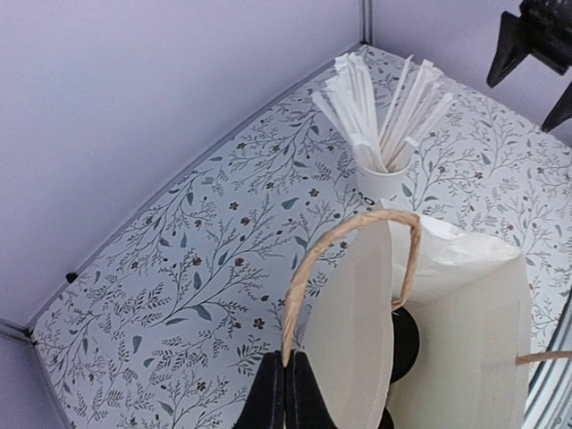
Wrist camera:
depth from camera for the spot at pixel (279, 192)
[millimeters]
534 millimeters
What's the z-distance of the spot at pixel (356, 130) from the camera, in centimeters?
37 centimeters
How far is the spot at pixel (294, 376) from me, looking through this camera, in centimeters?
8 centimeters
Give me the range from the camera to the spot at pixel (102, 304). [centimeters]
47 centimeters
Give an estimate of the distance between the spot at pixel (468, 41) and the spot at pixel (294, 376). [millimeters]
817 millimeters
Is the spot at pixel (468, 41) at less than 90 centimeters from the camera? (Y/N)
Y
